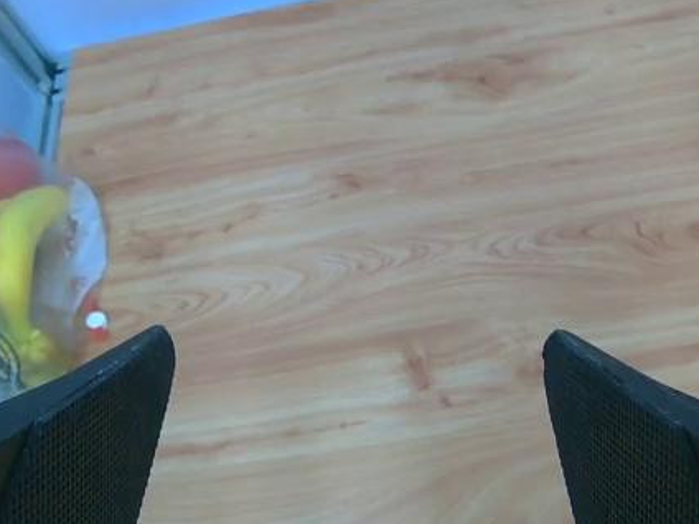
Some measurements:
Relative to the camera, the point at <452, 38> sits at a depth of 620 mm.
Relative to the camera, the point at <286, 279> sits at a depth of 531 mm.
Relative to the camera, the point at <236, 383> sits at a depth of 497 mm.
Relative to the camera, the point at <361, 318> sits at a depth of 503 mm.
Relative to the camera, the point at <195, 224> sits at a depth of 572 mm.
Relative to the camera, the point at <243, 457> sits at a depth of 470 mm.
